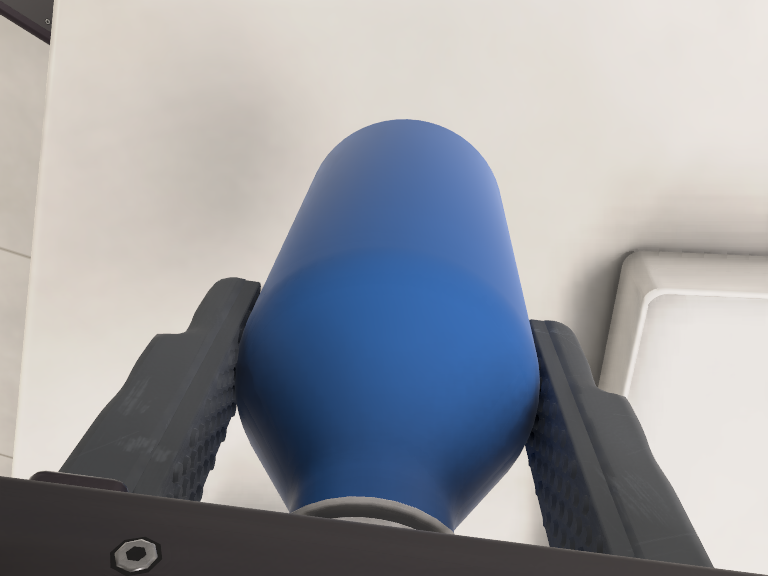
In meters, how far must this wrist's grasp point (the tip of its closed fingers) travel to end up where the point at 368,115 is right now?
0.239

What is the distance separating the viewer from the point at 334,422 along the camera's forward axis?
0.364 ft

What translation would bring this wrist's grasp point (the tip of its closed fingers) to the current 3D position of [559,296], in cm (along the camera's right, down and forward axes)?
(10.4, -0.6, 25.8)

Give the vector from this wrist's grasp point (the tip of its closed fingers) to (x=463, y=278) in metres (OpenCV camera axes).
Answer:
(0.013, -0.013, -0.036)

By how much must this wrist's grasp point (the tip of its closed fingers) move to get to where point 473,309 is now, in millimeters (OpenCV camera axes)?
(14, -8, -39)

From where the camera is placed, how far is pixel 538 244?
0.406 meters

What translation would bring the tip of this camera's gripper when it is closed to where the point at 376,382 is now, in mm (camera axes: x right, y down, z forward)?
(-3, 4, -50)

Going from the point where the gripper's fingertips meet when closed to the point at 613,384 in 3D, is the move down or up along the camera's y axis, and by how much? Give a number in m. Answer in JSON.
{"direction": "down", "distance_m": 0.045}

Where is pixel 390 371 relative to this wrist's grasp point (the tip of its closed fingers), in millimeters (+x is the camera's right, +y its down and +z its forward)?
(0, 2, -49)

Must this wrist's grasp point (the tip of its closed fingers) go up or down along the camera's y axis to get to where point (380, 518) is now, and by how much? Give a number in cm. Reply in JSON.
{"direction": "down", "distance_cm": 1.9}

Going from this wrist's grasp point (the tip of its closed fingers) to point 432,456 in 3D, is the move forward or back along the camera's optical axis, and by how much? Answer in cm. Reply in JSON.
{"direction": "back", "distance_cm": 5.4}

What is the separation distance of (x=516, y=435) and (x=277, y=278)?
54 mm

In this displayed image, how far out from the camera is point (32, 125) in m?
1.352

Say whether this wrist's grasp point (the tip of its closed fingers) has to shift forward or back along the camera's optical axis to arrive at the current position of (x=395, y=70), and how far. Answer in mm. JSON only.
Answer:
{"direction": "forward", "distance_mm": 202}

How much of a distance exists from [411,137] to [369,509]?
0.123 meters

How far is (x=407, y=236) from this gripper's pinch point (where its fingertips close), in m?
0.036

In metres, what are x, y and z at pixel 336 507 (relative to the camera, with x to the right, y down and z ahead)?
(-0.006, 0.029, 0.094)

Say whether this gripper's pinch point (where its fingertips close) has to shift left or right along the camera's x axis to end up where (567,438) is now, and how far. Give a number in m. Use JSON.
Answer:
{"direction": "right", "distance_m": 0.030}

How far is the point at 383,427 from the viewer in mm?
109

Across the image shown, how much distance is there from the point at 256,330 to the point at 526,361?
1.99 inches
